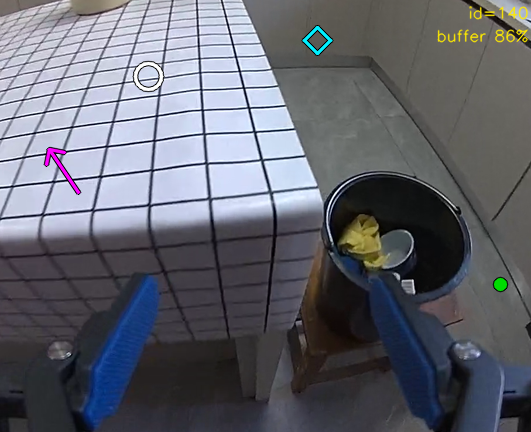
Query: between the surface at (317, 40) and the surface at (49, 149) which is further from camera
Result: That's the surface at (317, 40).
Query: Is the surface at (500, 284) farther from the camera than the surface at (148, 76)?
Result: yes
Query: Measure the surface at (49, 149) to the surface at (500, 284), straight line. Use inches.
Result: That's roughly 58.3 in.
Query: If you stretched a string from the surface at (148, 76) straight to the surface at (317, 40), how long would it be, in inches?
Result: Just about 72.3 in.
